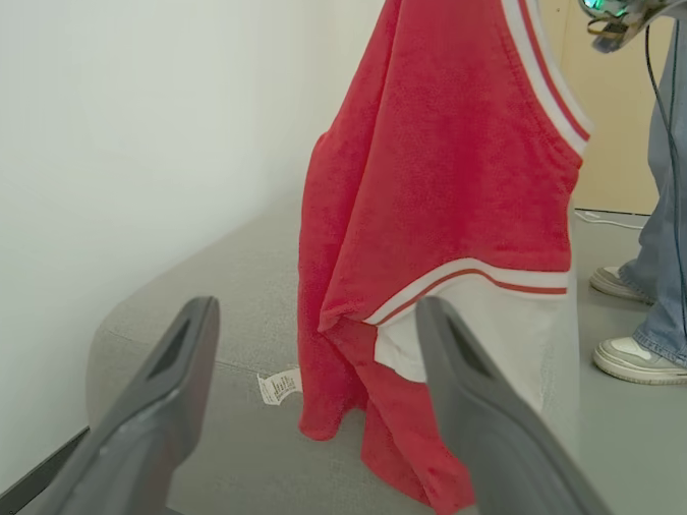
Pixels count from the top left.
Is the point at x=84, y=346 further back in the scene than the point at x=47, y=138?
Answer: yes
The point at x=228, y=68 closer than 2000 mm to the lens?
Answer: yes
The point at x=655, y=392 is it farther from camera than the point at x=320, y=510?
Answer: yes
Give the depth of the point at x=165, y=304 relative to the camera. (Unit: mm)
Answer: 618
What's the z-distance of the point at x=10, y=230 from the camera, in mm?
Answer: 687
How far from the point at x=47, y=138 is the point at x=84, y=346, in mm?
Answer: 351
